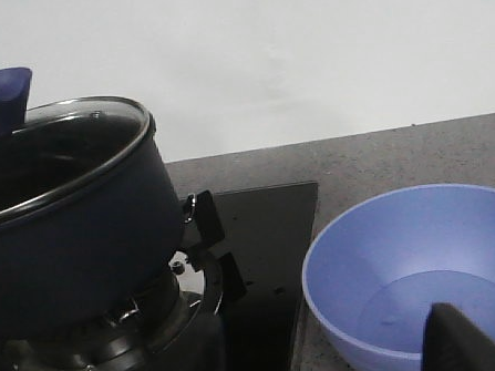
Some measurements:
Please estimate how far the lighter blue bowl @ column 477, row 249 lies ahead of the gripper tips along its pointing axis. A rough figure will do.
23 cm
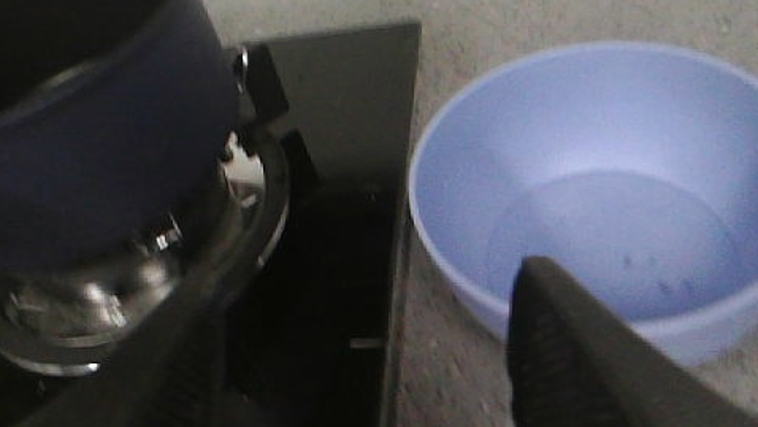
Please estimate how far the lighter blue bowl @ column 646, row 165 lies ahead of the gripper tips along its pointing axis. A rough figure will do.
23 cm
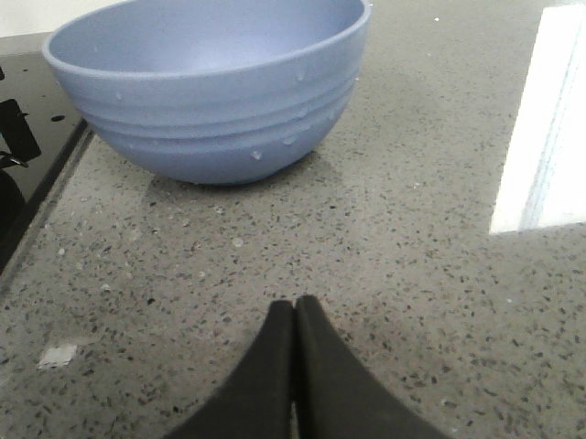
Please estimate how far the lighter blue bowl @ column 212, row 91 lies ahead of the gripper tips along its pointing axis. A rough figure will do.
7 cm
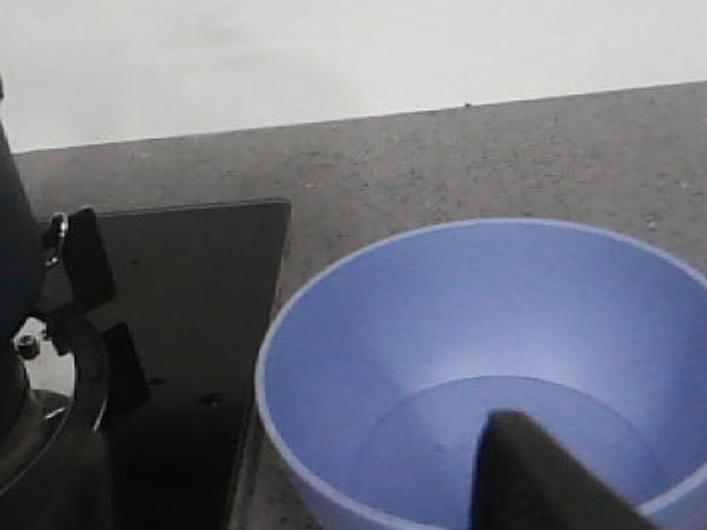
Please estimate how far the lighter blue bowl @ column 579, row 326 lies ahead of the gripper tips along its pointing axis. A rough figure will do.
23 cm
